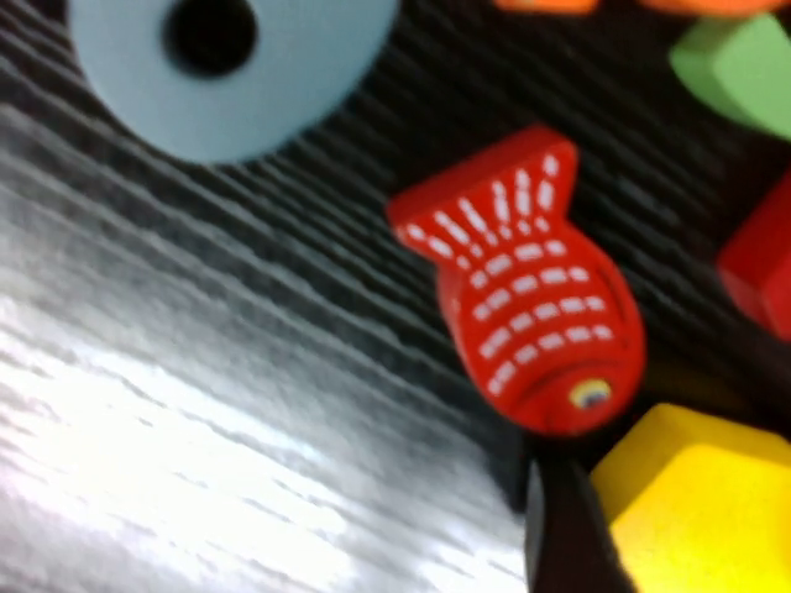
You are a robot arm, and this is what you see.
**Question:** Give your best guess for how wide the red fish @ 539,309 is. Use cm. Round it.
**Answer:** 2 centimetres

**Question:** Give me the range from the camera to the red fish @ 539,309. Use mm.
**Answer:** 94 millimetres

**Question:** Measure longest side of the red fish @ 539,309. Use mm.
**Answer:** 39 millimetres

